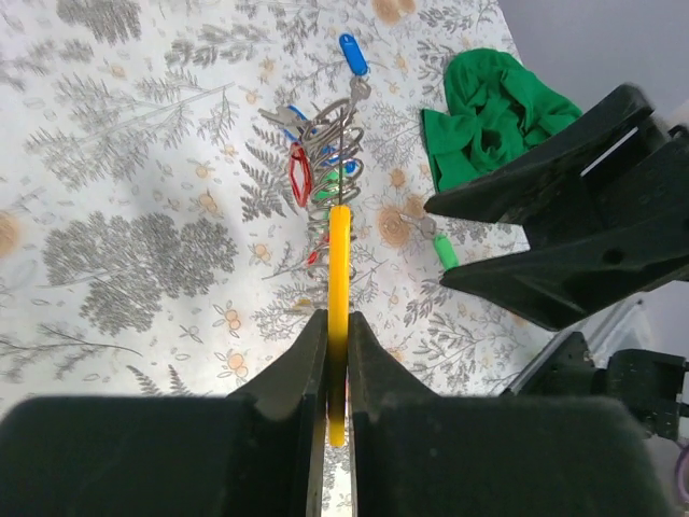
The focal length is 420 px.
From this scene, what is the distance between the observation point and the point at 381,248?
43.3 cm

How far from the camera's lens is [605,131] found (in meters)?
0.217

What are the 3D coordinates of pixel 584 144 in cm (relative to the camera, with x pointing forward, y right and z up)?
(22.2, 12.7, 6.4)

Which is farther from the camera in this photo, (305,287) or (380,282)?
(380,282)

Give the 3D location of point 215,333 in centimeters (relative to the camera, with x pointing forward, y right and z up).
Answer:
(32.9, -10.3, -5.4)

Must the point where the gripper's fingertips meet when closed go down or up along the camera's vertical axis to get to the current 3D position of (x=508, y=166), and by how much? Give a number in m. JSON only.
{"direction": "up", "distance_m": 0.075}

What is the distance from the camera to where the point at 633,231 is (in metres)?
0.192

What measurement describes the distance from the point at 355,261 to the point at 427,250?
9.9 centimetres

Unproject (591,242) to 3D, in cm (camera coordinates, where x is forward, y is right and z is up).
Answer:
(20.0, 11.8, 1.0)

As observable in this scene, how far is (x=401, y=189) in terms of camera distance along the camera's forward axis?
1.508 ft

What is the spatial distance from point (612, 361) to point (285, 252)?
38.2 centimetres

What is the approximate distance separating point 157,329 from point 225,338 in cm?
5.1

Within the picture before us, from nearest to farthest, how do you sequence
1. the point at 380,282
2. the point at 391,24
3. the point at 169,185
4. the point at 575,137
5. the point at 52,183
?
the point at 575,137 → the point at 52,183 → the point at 169,185 → the point at 380,282 → the point at 391,24

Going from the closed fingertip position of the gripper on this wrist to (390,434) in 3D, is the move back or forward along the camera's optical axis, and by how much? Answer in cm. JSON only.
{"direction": "back", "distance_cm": 11.4}

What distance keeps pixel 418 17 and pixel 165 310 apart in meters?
0.460

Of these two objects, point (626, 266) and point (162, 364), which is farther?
point (162, 364)

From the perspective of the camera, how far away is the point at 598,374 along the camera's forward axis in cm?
49.0

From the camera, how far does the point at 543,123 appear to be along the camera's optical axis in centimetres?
54.0

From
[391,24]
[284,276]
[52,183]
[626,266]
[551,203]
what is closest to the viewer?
[626,266]

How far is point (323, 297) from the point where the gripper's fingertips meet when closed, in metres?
0.238

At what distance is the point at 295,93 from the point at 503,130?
0.898 feet

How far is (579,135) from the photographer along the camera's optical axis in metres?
0.225

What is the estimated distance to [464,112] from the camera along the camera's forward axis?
502 millimetres

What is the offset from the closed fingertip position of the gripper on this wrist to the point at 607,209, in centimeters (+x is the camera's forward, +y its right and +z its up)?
(7.9, 14.7, 4.9)

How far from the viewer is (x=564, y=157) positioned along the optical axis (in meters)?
0.228

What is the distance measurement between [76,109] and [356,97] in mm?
256

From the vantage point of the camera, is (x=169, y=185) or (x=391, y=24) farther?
(x=391, y=24)
